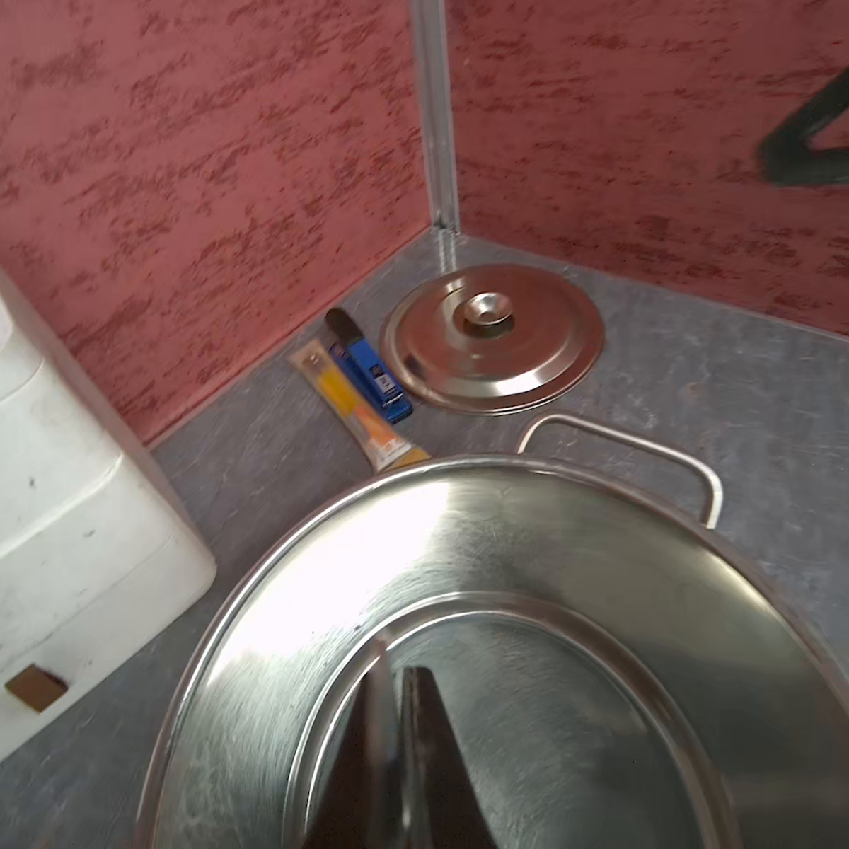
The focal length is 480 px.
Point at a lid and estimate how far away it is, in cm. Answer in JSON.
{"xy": [494, 337], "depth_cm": 55.5}
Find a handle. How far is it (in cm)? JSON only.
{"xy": [569, 419], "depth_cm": 47.7}
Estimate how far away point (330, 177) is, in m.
0.635
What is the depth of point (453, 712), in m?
0.330
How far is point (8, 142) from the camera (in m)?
0.388
